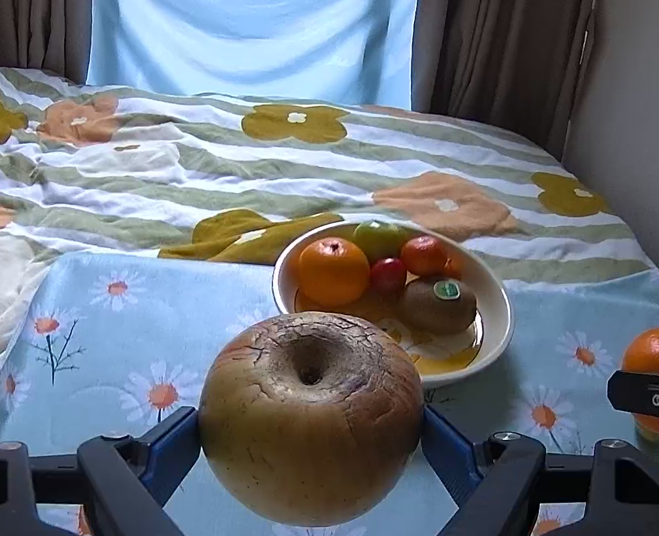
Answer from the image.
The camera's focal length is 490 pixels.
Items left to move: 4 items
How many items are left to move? 4 items
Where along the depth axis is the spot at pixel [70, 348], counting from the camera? 1 foot.
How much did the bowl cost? Can't tell from the photo.
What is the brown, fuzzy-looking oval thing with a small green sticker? A kiwi fruit.
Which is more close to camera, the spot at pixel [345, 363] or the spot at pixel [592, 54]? The spot at pixel [345, 363].
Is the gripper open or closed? Partly open, gripping a round object.
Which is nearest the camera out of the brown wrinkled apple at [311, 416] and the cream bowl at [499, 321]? The brown wrinkled apple.
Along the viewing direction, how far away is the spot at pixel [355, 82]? 5 feet.
